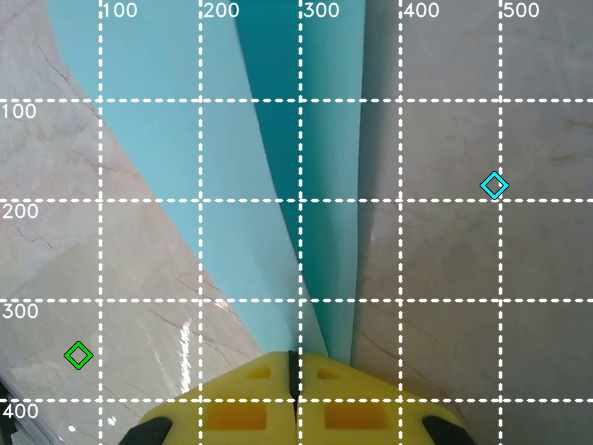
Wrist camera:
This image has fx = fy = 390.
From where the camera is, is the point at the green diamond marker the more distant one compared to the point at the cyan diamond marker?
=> yes
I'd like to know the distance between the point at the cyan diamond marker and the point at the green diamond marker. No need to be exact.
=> approx 191 mm
